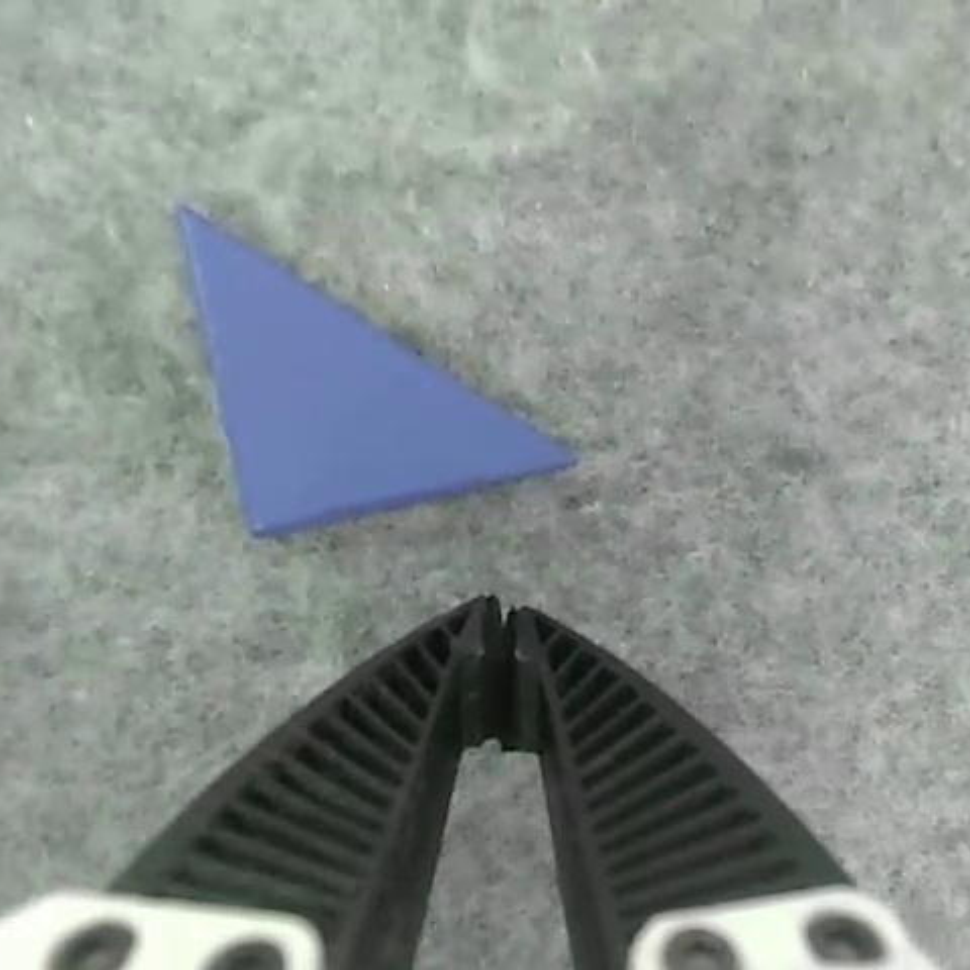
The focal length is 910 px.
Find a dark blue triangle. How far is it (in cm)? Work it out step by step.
Location: (338, 415)
Opposite edges: (251, 531), (380, 328)
Span in the image = √((380 − 251)² + (531 − 328)²) = 241 px
Real span ≈ 3.3 cm
Distance = focal length × real span / span in the image = 910 × 3.3 / 241 = 12.5 cm
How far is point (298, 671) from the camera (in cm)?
13.3
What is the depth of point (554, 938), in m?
0.134
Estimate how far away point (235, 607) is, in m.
0.133
